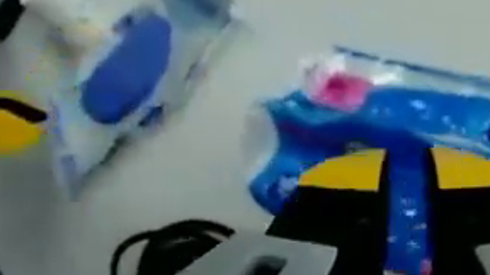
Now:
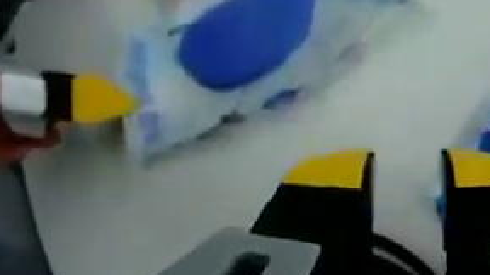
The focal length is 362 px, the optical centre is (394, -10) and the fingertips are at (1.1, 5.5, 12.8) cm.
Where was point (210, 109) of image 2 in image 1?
[105, 139]
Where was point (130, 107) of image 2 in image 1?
[47, 148]
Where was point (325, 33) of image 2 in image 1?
[177, 61]
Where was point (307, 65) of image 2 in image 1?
[166, 87]
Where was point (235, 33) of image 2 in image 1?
[118, 77]
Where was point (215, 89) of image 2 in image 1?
[107, 123]
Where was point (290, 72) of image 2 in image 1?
[156, 96]
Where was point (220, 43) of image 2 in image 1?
[108, 87]
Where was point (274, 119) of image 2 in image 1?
[150, 136]
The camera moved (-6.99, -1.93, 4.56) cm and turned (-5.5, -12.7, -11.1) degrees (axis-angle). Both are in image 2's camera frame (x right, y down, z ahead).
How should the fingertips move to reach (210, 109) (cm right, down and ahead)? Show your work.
In image 1: (105, 139)
Lens distortion: too large to triangulate
Depth by eye ≈ 18.2 cm
Right of the camera ≈ -10.7 cm
Down from the camera ≈ 6.9 cm
Offset = (right, down, depth) − fingertips = (-10.7, 6.9, 18.2) − (1.1, 5.5, 12.8) = (-11.8, 1.4, 5.4) cm
Between the fingers? no
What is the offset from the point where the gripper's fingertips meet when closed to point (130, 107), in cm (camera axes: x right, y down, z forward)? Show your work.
In image 1: (47, 148)
Lens distortion: too large to triangulate
Depth by eye ≈ 16.9 cm
Right of the camera ≈ -16.2 cm
Down from the camera ≈ 7.2 cm
Offset = (right, down, depth) − fingertips = (-16.2, 7.2, 16.9) − (1.1, 5.5, 12.8) = (-17.3, 1.7, 4.1) cm
Between the fingers? no
